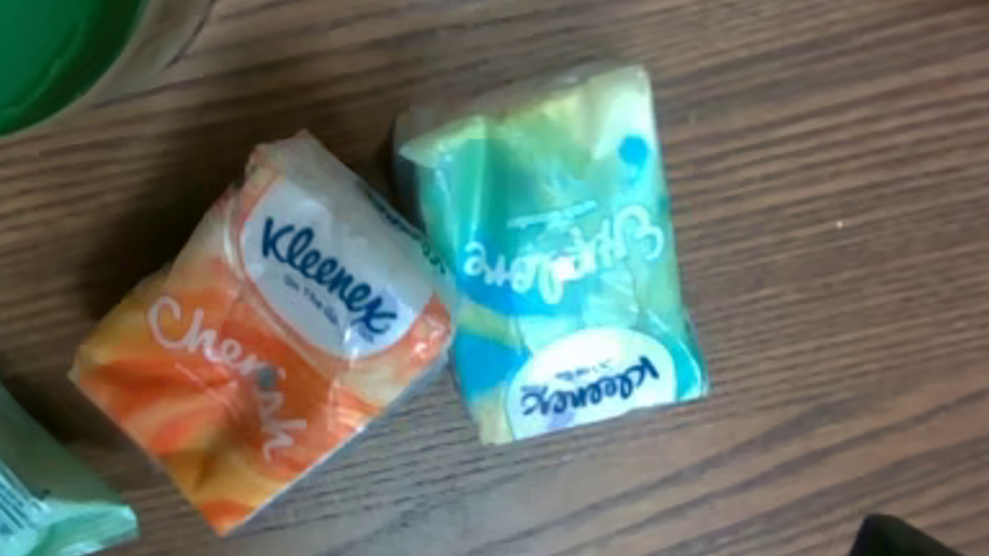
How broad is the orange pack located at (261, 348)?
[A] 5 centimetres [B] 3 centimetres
A
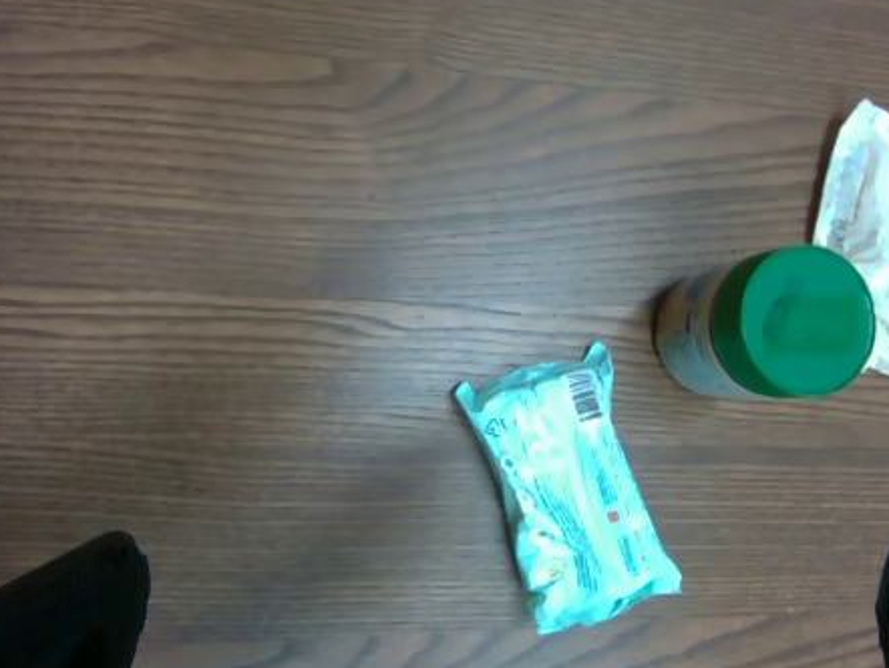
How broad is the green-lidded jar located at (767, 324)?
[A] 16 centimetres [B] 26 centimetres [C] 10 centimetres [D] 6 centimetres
D
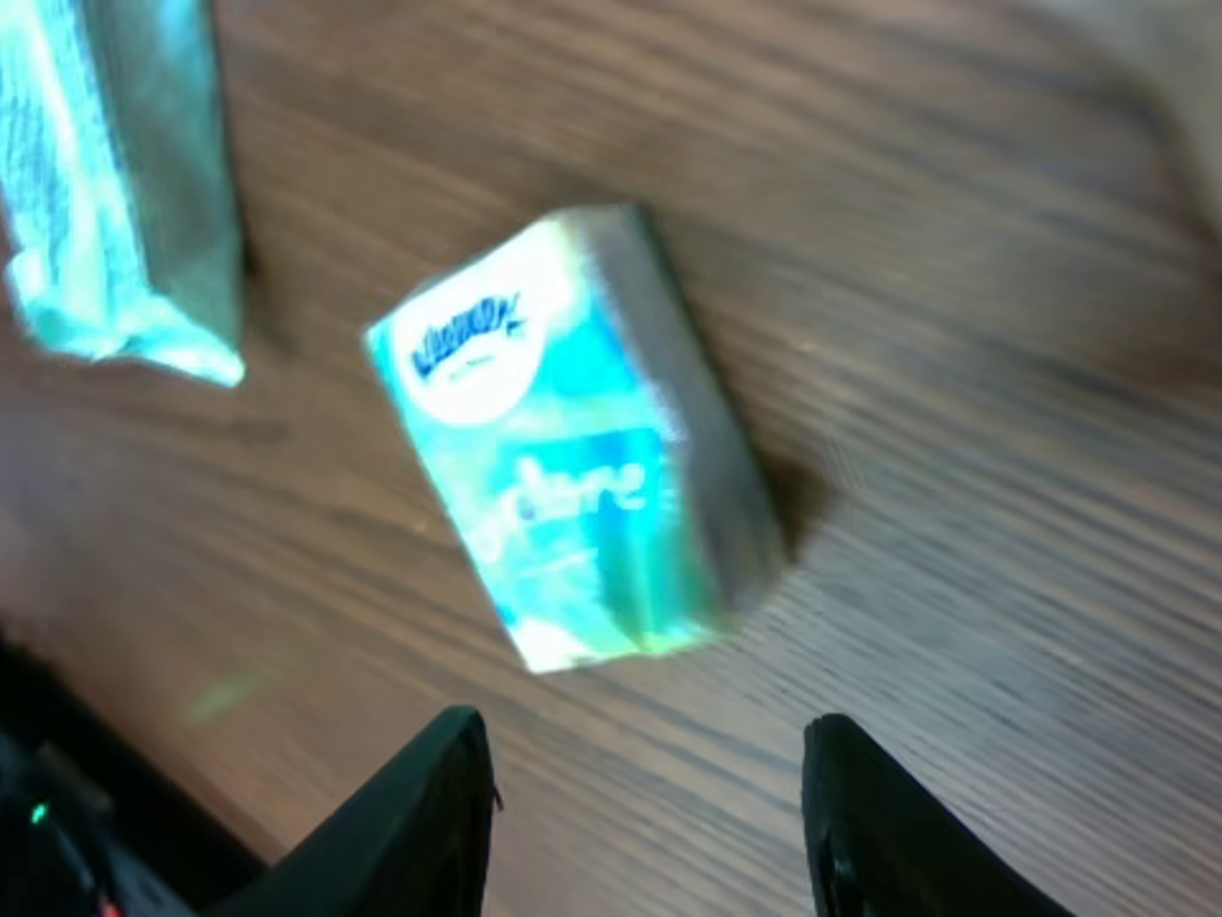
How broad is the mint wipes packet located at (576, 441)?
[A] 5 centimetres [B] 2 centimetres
A
